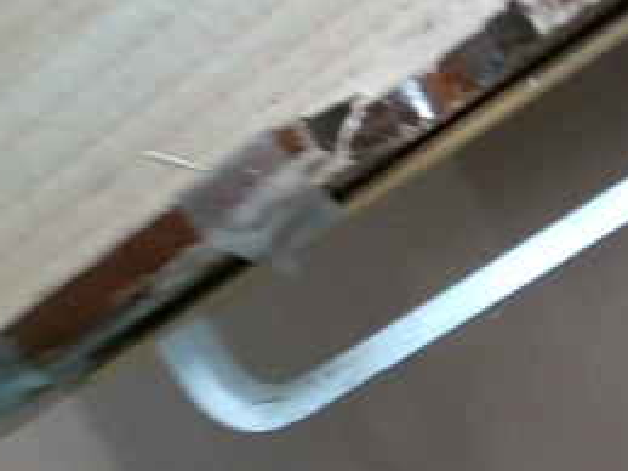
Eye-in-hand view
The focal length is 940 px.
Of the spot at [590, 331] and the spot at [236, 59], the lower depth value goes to the spot at [236, 59].
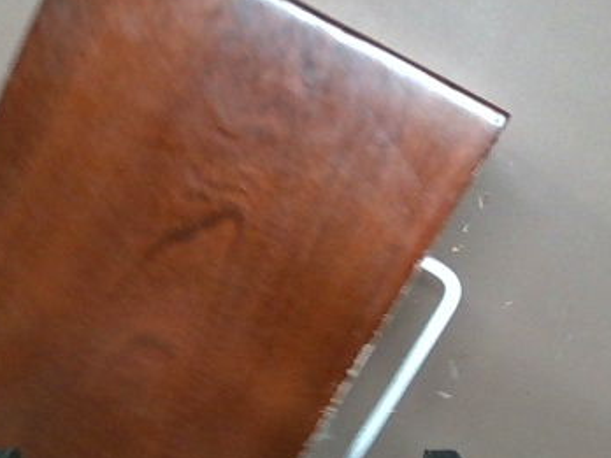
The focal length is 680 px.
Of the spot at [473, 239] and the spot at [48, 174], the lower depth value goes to the spot at [48, 174].
